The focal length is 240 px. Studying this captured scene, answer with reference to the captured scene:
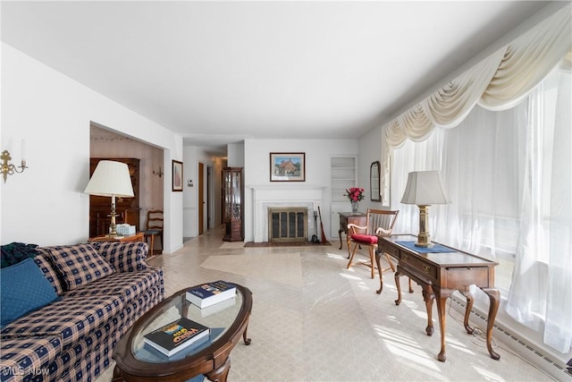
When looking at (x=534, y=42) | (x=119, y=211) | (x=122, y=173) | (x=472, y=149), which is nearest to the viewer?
(x=534, y=42)

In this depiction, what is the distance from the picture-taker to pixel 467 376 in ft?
5.16

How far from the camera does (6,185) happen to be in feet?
6.58

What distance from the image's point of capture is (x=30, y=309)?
1550 mm

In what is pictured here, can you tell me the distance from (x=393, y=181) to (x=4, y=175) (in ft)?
15.0

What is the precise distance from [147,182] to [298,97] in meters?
3.89

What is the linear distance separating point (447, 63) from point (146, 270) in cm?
360

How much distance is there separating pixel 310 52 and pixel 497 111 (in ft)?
5.64

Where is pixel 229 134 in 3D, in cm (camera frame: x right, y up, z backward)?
(-127, 126, -530)

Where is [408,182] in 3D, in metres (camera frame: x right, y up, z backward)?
(1.19, 0.08, -2.30)

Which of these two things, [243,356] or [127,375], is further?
[243,356]

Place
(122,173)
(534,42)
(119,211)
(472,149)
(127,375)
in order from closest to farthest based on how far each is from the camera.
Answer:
(127,375) → (534,42) → (472,149) → (122,173) → (119,211)

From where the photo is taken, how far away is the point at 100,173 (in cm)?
270

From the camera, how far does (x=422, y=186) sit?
7.05 ft

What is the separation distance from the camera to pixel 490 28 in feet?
6.01

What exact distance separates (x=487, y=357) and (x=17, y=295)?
3249 millimetres

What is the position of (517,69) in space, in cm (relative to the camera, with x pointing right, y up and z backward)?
(161, 85, -165)

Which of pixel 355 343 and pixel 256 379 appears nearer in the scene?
pixel 256 379

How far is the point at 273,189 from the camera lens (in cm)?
575

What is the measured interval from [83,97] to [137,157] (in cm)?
252

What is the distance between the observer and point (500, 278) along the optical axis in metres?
2.09

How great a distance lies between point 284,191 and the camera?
18.9ft

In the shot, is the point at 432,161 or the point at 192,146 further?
the point at 192,146
